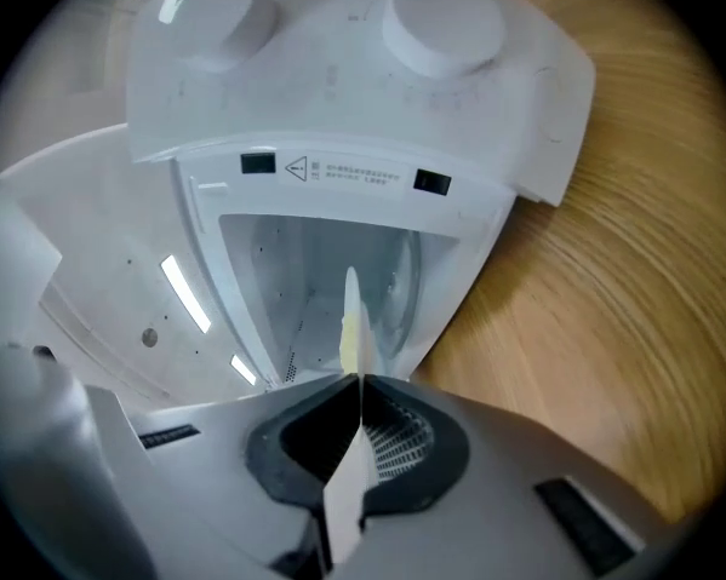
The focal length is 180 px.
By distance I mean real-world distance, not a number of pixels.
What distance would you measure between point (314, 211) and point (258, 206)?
0.038 meters

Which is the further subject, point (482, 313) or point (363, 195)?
point (482, 313)

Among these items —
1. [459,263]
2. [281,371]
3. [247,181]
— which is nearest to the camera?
[247,181]

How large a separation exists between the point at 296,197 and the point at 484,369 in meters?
0.194

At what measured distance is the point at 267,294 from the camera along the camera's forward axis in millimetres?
223

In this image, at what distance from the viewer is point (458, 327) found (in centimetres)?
18.0

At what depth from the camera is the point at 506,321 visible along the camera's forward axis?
0.389 feet

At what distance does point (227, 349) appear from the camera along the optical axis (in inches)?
138.96

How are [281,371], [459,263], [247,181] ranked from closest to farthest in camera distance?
1. [247,181]
2. [459,263]
3. [281,371]

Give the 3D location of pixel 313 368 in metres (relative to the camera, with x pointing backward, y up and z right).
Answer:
(-0.302, -0.138, -0.087)

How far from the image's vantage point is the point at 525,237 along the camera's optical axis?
0.102 meters

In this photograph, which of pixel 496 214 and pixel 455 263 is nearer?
pixel 496 214

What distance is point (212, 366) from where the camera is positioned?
9.800ft

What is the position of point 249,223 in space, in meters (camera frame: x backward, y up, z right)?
(-0.154, 0.063, -0.109)

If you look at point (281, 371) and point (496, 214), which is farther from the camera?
point (281, 371)

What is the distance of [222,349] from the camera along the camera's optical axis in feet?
11.008

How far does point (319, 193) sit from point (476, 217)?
0.326 ft

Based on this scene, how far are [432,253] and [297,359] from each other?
0.284 meters

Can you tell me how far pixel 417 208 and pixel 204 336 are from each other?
417.4 cm

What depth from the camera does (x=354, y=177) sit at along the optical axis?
92 millimetres

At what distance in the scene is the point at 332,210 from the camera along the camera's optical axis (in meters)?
0.106

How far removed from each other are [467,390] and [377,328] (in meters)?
0.216

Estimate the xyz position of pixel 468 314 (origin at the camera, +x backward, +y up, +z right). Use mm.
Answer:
(-167, -24, 105)
